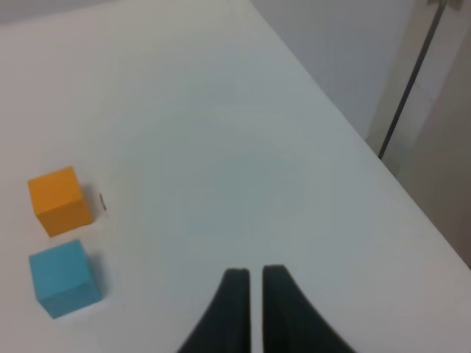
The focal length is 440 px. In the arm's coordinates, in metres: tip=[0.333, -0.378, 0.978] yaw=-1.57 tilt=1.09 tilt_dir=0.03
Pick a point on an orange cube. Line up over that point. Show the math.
Orange cube: pixel (60, 200)
Spot straight below the gripper: below the image
Error right in the image ~ -0.166 m
Error up in the image ~ 0.180 m
Image right, in the arm's axes = (cos(yaw), sin(yaw)) = (cos(-1.57), sin(-1.57)) = (0.001, -1.000)
Image up, in the arm's axes = (-sin(yaw), cos(yaw)) = (1.000, 0.001)
Move = error right * image right + error up * image up = -0.166 * (0.001, -1.000) + 0.180 * (1.000, 0.001) = (0.180, 0.166) m
Goal = tip + move = (0.333, -0.378) + (0.180, 0.166) = (0.513, -0.212) m
Length of the move = sqrt(0.180**2 + 0.166**2) = 0.245 m
Lined up to begin with (within 0.02 m)? 0.245 >= 0.02, so no
